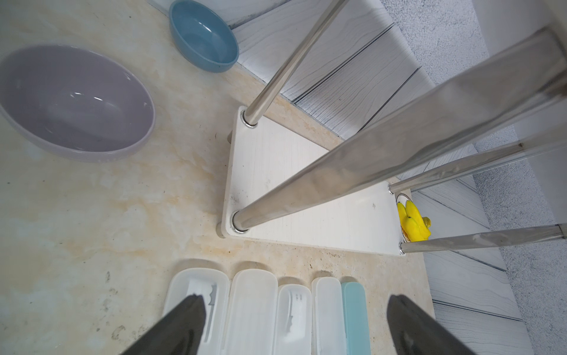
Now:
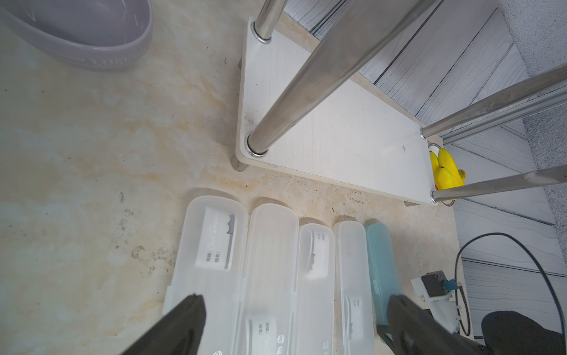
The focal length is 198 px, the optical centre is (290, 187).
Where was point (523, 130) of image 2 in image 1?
[474, 185]
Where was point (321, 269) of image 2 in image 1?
[298, 330]
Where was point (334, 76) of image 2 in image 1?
[304, 200]
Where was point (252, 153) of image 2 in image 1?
[236, 230]
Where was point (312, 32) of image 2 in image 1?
[294, 102]
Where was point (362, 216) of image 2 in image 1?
[338, 269]
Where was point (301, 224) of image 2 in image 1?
[280, 285]
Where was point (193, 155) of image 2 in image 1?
[180, 227]
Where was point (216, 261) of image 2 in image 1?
hidden
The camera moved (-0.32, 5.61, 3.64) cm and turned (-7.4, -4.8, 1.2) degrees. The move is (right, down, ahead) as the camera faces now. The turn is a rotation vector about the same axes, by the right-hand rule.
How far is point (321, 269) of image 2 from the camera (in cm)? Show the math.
Same point in image 1: (298, 330)
Lens distortion: small, but non-square pixels can throw off triangulation
Depth ≈ 31.8 cm
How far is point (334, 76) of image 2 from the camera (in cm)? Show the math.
Same point in image 1: (304, 200)
Lens distortion: small, but non-square pixels can throw off triangulation
Depth ≈ 12.9 cm
